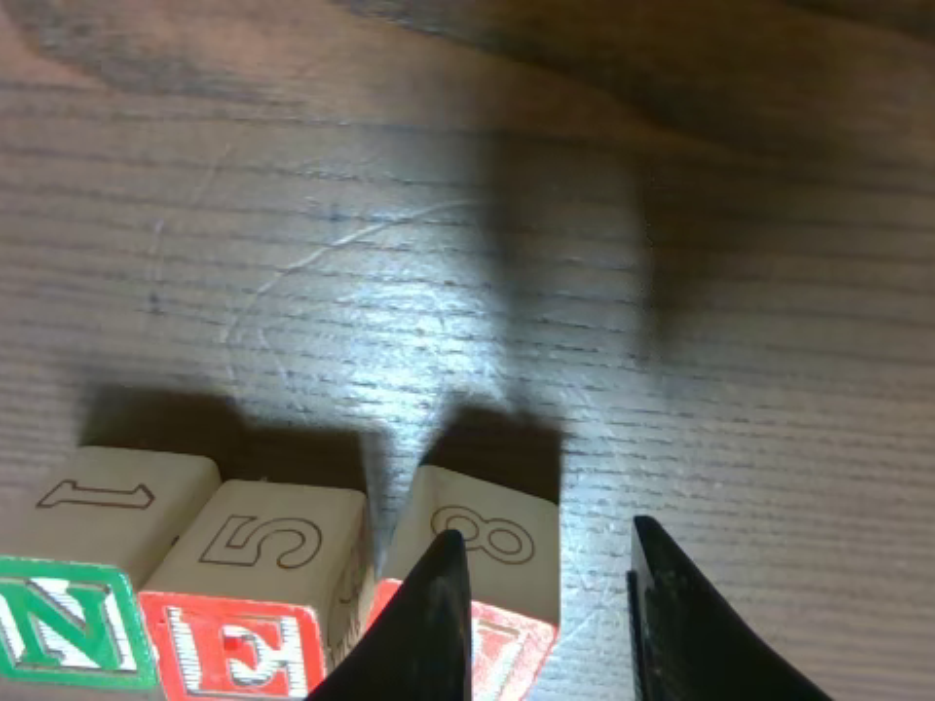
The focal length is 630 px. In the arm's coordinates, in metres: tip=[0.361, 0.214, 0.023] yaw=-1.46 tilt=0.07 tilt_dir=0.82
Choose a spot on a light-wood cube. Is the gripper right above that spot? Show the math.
Light-wood cube: at (505, 518)
Spot straight below the gripper: (538, 465)
Gap right in the picture ~ -0.006 m
Gap up in the picture ~ -0.006 m
Picture right, in the arm's axes = (cos(yaw), sin(yaw)) = (cos(-1.46), sin(-1.46)) = (0.111, -0.994)
Picture up, in the arm's axes = (-sin(yaw), cos(yaw)) = (0.994, 0.111)
Move = gap right * picture right + gap up * picture up = -0.006 * (0.111, -0.994) + (-0.006) * (0.994, 0.111) = (-0.007, 0.005) m
New position = tip + move = (0.361, 0.214) + (-0.007, 0.005) = (0.354, 0.219) m
Distance to move = sqrt((-0.007)**2 + 0.005**2) = 0.009 m
Lined up (within 0.02 m)? 0.009 < 0.02, so yes
